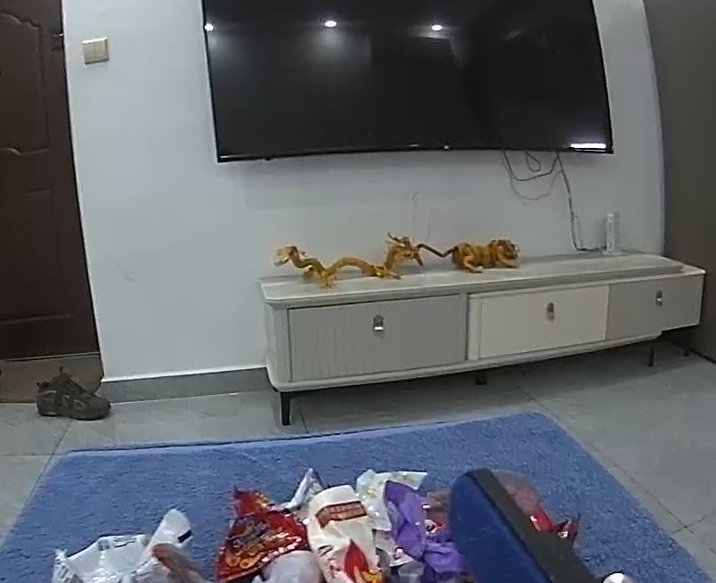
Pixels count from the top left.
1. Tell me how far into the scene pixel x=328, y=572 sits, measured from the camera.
32.1 cm
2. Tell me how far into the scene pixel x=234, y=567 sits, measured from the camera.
37.7 cm
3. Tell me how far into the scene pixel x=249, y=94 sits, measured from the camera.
165.0 cm
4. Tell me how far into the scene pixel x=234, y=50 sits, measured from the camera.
160.9 cm
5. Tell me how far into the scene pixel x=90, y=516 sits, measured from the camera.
44.0 cm
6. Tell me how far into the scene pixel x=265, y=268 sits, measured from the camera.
184.3 cm
